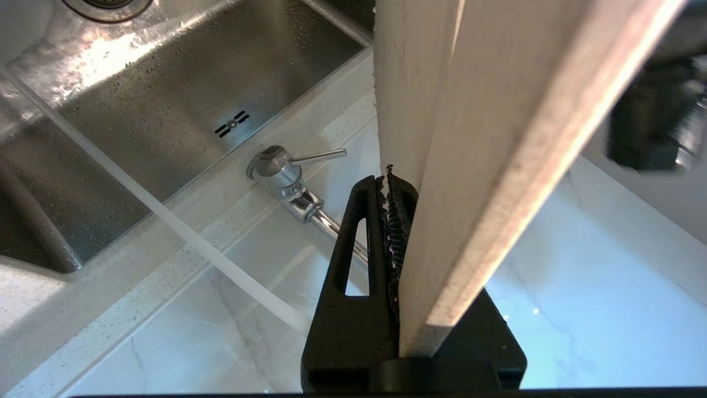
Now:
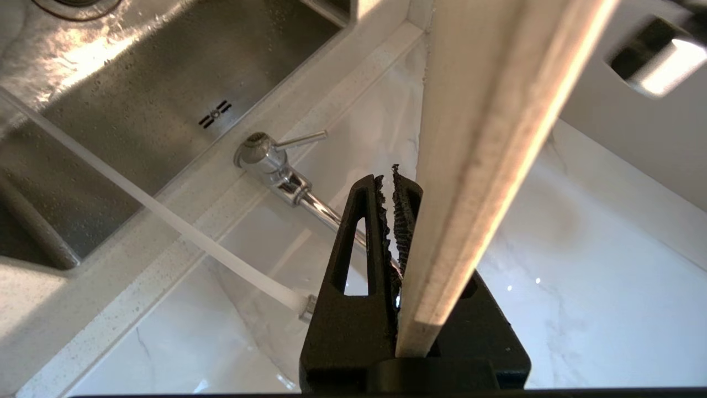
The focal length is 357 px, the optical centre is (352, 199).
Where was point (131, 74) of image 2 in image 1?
[151, 78]
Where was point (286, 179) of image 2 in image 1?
[298, 194]
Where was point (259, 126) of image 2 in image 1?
[275, 139]
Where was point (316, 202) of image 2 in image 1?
[326, 219]
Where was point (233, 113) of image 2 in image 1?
[250, 124]
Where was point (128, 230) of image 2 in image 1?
[134, 236]
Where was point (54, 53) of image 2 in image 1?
[77, 52]
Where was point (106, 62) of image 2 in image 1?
[127, 64]
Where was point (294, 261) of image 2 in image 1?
[299, 279]
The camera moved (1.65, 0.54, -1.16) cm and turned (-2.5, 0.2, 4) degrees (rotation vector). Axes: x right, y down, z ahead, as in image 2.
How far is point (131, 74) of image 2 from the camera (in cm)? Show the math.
In image 1: (151, 78)
Lens distortion: small
Without the rotation = (151, 78) rotated by (2.5, -0.2, -4) degrees = (138, 75)
Parallax in x = 138 - 131 = 7 px, too small to triangulate
Depth ≈ 49.1 cm
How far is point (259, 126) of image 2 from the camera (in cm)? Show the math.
In image 1: (275, 139)
Lens distortion: small
Without the rotation = (275, 139) rotated by (2.5, -0.2, -4) degrees = (268, 128)
Parallax in x = 268 - 259 = 9 px, too small to triangulate
Depth ≈ 50.1 cm
